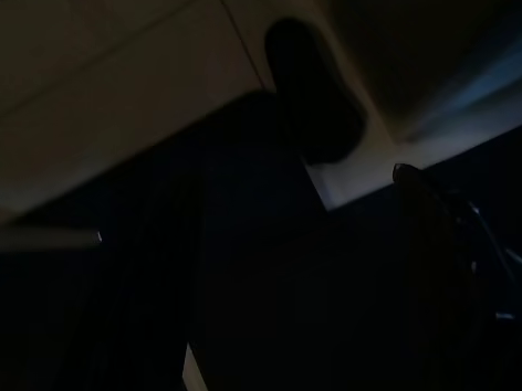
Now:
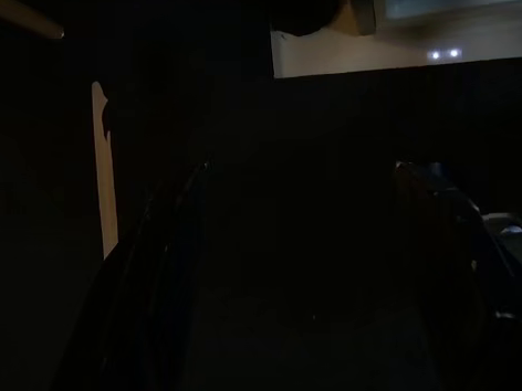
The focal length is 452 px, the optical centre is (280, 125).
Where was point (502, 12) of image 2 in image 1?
out of view
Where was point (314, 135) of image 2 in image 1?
[390, 255]
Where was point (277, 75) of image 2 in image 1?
[328, 207]
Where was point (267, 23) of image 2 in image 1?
[299, 161]
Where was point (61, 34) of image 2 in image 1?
[98, 239]
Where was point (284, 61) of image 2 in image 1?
[331, 191]
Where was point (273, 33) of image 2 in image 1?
[310, 168]
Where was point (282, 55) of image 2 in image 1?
[327, 186]
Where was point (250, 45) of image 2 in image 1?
[291, 188]
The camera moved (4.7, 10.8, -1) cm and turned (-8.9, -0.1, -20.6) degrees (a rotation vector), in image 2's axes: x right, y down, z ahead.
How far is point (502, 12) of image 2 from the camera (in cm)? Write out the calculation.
Match in image 1: out of view, so can't triangulate
Depth ≈ 58.1 cm
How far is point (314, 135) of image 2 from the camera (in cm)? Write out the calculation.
Match in image 1: (390, 255)
Lens distortion: small
Corrected for the turn = (390, 255) rotated by (8.9, 0.1, 20.6) degrees = (348, 212)
Disparity in y = 212 − 135 = 77 px
Pixels from centre = 212 − 125 = 87 px
Depth = (focal length × move down − pixels from centre × move ahead) / disparity = (452 × 10.8 − 87 × (-1)) / 77 = (4881.6 − (-87)) / 77 = 4968.6 / 77 = 64.5 cm
